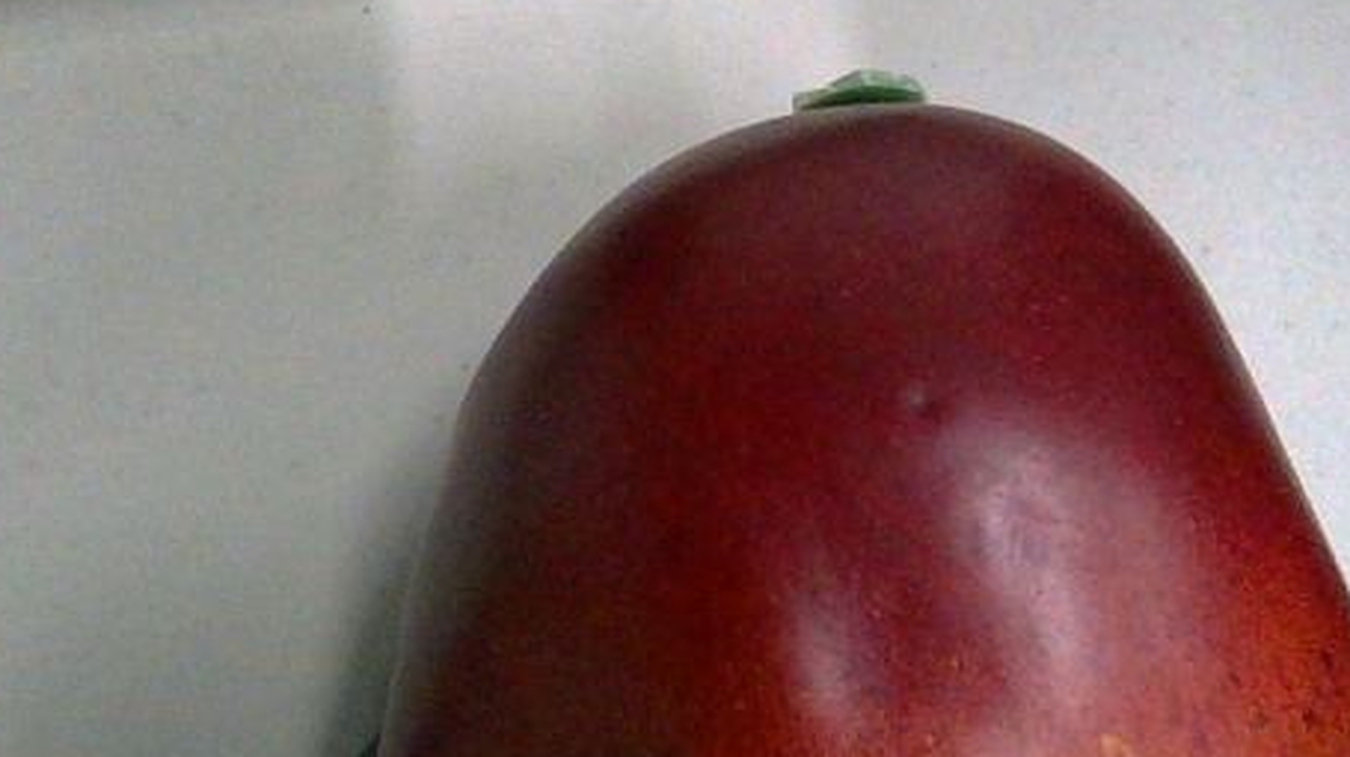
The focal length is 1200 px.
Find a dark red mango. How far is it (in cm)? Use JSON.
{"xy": [912, 624], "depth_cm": 6.0}
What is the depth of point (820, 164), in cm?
7.4
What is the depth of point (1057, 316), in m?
0.07
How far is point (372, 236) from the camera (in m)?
0.12
